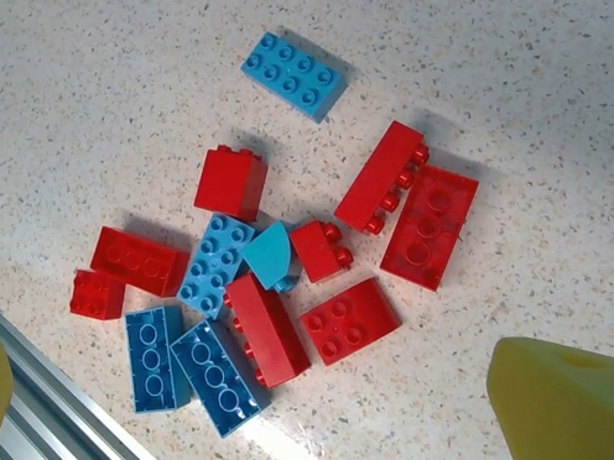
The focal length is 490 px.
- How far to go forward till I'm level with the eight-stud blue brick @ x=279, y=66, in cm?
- ~25.2 centimetres.
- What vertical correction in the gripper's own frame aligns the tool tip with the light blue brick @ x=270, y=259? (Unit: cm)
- Down by 9.4 centimetres.
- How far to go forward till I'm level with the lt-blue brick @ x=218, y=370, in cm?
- ~15.1 centimetres.
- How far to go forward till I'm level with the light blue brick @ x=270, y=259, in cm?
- ~16.8 centimetres.
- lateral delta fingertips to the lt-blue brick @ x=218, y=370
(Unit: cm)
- Left by 1.6 centimetres.
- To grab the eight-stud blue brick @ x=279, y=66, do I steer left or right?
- Right.
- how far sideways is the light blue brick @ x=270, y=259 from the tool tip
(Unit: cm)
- Right by 1.5 centimetres.
